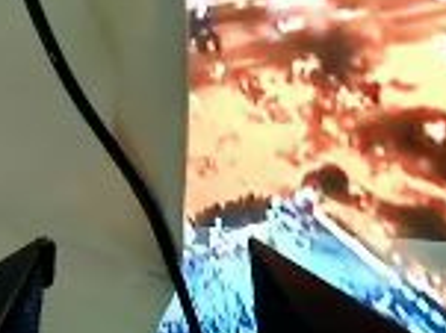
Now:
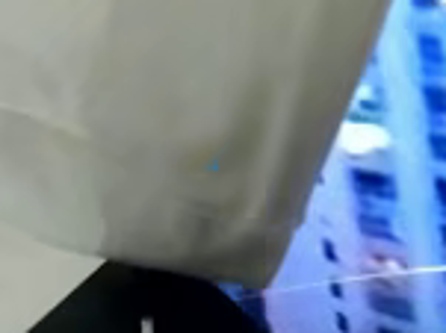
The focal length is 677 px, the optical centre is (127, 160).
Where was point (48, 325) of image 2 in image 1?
on the gripper
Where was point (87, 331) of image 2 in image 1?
on the gripper
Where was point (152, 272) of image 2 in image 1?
on the gripper
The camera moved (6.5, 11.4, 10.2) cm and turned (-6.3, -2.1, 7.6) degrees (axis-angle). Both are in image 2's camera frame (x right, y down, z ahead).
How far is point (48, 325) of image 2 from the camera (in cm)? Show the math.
In image 1: it moves with the camera, so can't triangulate
Depth by eye ≈ 13.9 cm
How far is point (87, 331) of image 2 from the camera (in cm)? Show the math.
In image 1: it moves with the camera, so can't triangulate
Depth by eye ≈ 13.6 cm
